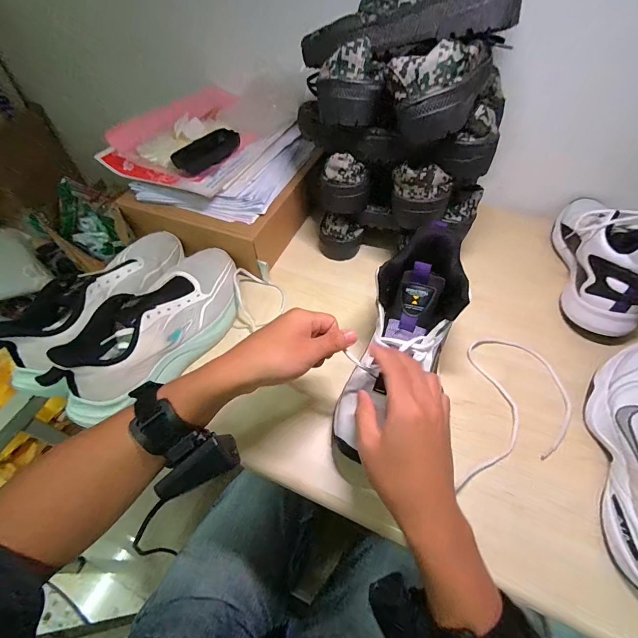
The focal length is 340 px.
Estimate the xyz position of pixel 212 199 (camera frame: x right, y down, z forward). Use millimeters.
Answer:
(-162, -181, 511)

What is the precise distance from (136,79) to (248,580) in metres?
1.358

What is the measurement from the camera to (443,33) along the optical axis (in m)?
0.346

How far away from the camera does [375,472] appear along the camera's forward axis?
27.3 cm

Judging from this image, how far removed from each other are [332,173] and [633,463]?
0.449 m

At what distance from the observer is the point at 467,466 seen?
366 millimetres

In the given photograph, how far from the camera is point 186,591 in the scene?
1.515 ft

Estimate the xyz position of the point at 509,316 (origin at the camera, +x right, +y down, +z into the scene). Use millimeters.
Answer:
(287, -3, 507)

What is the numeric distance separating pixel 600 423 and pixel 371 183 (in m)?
0.404

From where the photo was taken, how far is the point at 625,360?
404 mm

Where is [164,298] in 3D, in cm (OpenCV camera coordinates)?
(-19.8, -2.6, 43.2)

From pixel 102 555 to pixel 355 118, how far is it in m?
1.259

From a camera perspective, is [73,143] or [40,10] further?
[73,143]

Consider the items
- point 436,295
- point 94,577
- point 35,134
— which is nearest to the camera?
point 436,295

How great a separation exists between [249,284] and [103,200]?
457 millimetres

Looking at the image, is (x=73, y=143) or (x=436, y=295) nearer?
(x=436, y=295)

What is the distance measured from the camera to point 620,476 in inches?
13.12

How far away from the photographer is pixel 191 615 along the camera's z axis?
1.454 feet

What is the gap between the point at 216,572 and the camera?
488mm

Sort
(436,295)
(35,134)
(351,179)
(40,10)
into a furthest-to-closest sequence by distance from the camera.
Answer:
(35,134) > (40,10) > (351,179) > (436,295)

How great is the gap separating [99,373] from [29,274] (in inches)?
30.95

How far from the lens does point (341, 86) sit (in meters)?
0.377
